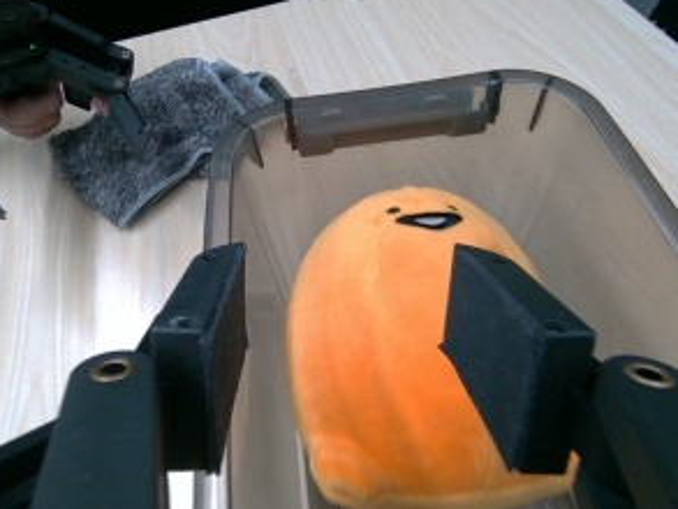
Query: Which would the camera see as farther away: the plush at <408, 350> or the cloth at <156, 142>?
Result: cloth
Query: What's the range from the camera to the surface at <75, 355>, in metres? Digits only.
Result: 0.300
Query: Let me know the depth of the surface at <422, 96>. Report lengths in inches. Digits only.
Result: 9.1
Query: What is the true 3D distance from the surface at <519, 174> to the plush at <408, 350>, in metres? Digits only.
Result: 0.127
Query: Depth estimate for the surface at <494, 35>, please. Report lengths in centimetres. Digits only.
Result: 46.5
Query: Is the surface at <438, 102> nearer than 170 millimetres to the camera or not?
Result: no
